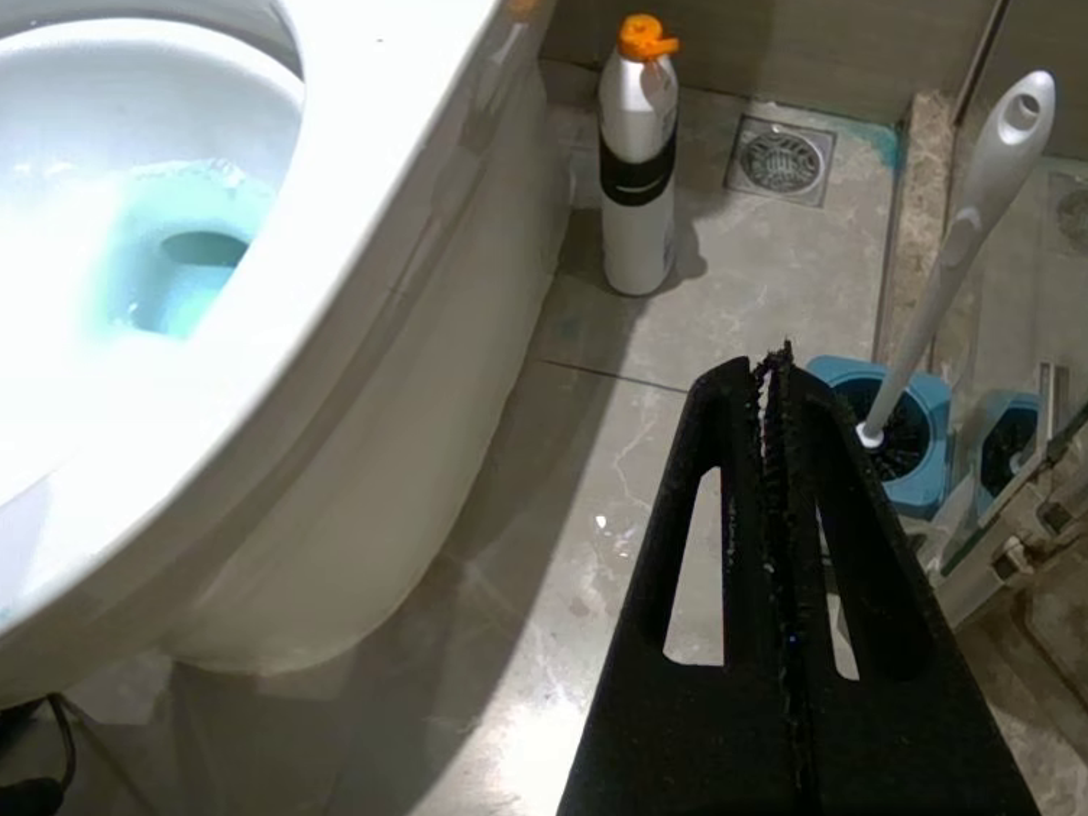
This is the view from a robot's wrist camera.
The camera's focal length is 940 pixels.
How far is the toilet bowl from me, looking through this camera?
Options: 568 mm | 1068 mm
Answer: 568 mm
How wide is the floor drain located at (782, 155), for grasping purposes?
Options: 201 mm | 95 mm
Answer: 95 mm
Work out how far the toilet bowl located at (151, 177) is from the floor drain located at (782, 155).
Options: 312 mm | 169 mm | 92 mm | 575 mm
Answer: 575 mm
